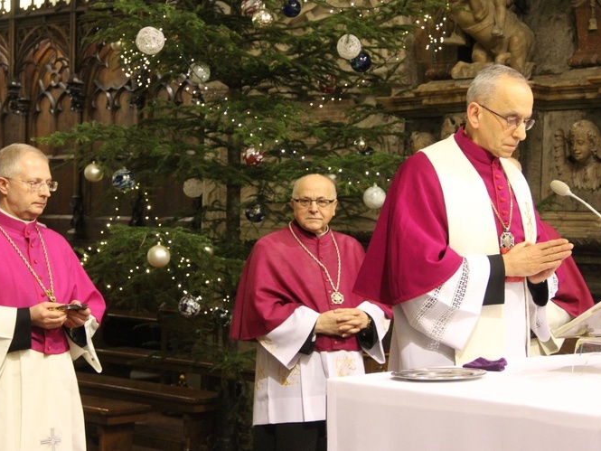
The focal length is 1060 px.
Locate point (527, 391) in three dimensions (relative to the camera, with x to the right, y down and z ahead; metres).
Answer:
(0.55, 0.40, 2.55)

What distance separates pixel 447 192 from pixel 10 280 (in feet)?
5.77

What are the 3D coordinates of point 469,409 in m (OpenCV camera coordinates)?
(0.40, 0.44, 2.51)

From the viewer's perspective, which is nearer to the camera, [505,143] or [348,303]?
[505,143]

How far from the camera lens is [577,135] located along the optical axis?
6.87 m

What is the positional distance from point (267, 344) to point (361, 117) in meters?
2.37

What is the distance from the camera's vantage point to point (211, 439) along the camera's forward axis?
20.9 ft

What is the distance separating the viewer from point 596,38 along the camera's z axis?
6.91m

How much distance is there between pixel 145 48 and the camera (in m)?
5.70

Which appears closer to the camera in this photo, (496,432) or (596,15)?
(496,432)

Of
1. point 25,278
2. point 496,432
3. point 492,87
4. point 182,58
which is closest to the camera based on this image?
point 496,432

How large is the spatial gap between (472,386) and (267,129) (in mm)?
3301

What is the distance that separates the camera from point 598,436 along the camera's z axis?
7.45ft

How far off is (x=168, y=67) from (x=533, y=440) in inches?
178

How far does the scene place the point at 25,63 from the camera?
34.0 feet

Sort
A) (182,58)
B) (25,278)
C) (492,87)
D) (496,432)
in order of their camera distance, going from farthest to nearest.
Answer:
(182,58) → (25,278) → (492,87) → (496,432)

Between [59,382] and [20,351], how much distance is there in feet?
0.72

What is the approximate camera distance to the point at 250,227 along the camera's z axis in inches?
304

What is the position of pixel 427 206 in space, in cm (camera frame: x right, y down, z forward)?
(44, -7, 363)

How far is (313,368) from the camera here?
4730 millimetres

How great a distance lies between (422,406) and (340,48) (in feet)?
11.9

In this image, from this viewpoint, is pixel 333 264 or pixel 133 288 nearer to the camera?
pixel 333 264

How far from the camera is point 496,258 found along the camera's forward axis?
11.2ft
